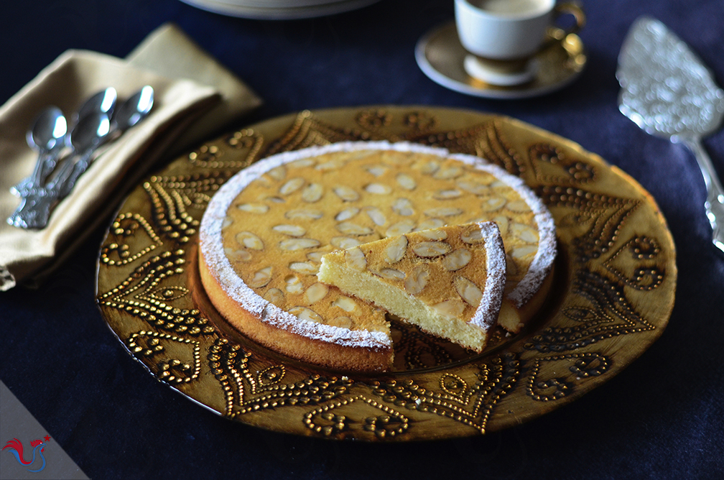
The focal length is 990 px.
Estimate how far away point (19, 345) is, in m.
0.539
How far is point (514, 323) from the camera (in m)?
0.527
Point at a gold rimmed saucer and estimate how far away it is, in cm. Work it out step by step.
Pixel: (455, 77)
Edges: (416, 60), (581, 71)
Span in pixels = √((581 − 416)² + (71 − 60)²) = 165 px
Physical span ≈ 12.7 cm
Distance = focal length × physical span ÷ span in pixels = 990 × 12.7 ÷ 165 = 76.2 cm
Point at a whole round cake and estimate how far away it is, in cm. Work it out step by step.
Pixel: (350, 214)
Edges: (199, 264), (546, 211)
Span in pixels = √((546 − 199)² + (264 − 211)²) = 351 px
Physical span ≈ 20.2 cm
Distance = focal length × physical span ÷ span in pixels = 990 × 20.2 ÷ 351 = 57.0 cm
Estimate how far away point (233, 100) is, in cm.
69.1
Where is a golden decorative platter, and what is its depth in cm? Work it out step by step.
Pixel: (427, 367)
Edges: (97, 297), (674, 280)
Span in pixels = √((674 − 97)² + (297 − 280)²) = 577 px
Physical span ≈ 31.0 cm
Distance = focal length × physical span ÷ span in pixels = 990 × 31.0 ÷ 577 = 53.2 cm
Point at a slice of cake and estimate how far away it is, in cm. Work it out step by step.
Pixel: (429, 279)
Edges: (322, 265), (503, 288)
Span in pixels = √((503 − 322)² + (288 − 265)²) = 182 px
Physical span ≈ 9.7 cm
Distance = focal length × physical span ÷ span in pixels = 990 × 9.7 ÷ 182 = 52.8 cm
